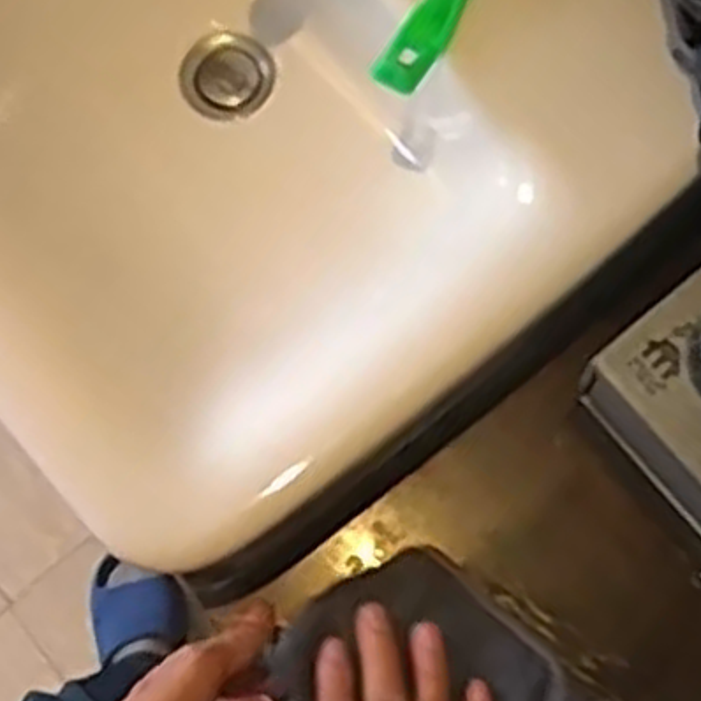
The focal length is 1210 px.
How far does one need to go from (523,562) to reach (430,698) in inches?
5.34

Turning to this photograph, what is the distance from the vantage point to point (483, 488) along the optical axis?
0.707 m

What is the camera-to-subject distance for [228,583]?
2.299 feet

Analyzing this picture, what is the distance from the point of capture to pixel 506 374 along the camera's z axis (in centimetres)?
72.6

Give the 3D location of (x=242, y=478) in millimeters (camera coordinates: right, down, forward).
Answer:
(-56, 67, 636)

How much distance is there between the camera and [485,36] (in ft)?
2.326

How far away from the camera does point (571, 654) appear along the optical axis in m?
0.687

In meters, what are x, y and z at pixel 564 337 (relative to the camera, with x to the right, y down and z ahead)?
(0.129, -0.008, 0.723)

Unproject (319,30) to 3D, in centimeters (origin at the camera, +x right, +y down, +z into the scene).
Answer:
(-1.9, -20.8, 80.9)

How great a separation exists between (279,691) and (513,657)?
131 millimetres

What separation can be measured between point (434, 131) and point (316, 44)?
0.384 ft

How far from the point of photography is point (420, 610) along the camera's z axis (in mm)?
618

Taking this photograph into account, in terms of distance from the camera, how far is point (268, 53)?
81.5cm

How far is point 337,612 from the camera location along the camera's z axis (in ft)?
2.017

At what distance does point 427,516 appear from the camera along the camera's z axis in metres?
0.706
